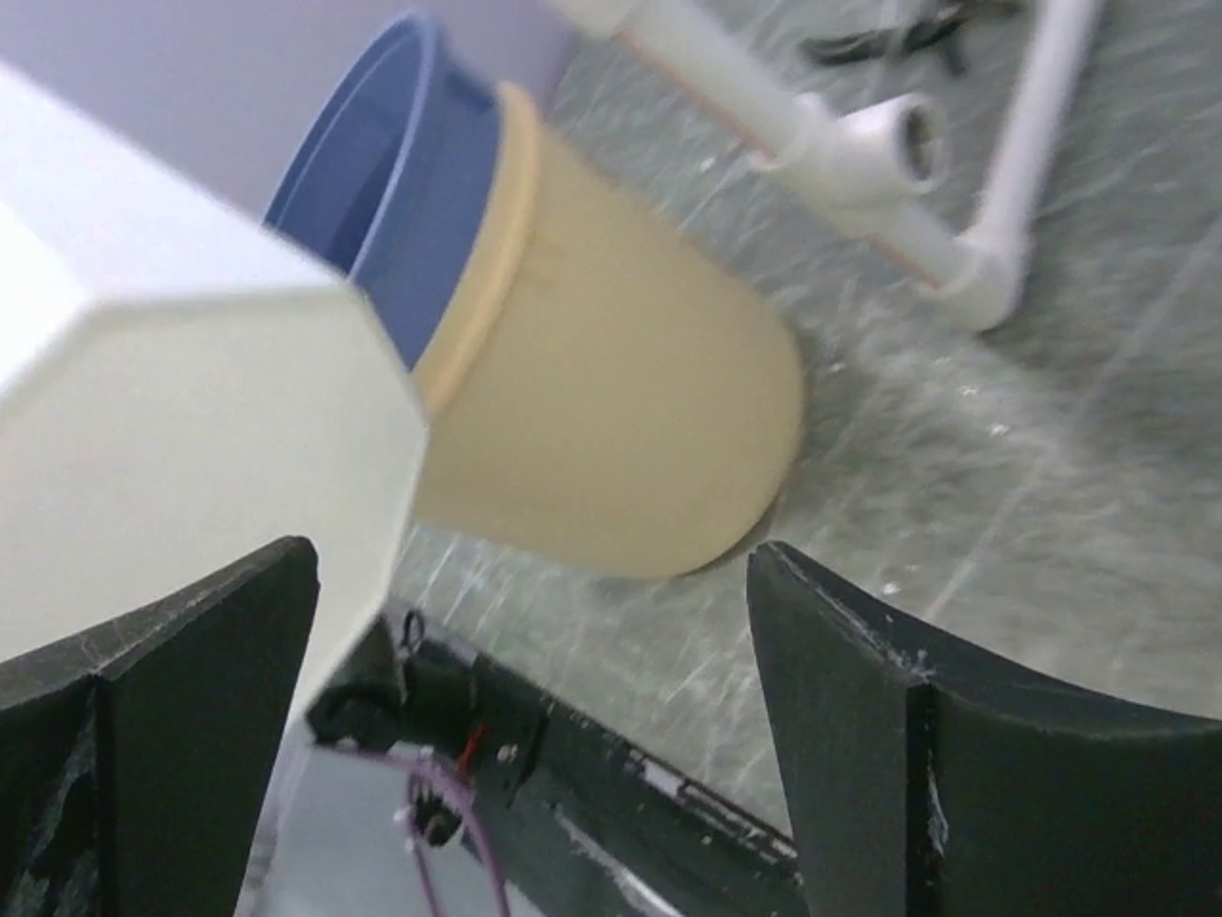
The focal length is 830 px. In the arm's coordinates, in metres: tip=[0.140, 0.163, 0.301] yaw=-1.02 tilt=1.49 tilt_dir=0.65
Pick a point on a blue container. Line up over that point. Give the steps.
Blue container: pixel (438, 115)
Where the gripper would land: (1171, 778)
Error right in the picture: about -0.084 m
Error up in the picture: about 0.230 m
Picture right, in the arm's axes = (cos(yaw), sin(yaw)) = (cos(-1.02), sin(-1.02)) = (0.523, -0.852)
Picture up, in the arm's axes = (-sin(yaw), cos(yaw)) = (0.852, 0.523)
Move = error right * picture right + error up * picture up = -0.084 * (0.523, -0.852) + 0.230 * (0.852, 0.523) = (0.152, 0.192) m
New position = tip + move = (0.140, 0.163) + (0.152, 0.192) = (0.292, 0.355) m
Distance to move = sqrt(0.152^2 + 0.192^2) = 0.245 m
Lined up before the move (within 0.02 m)? 0.245 >= 0.02, so no
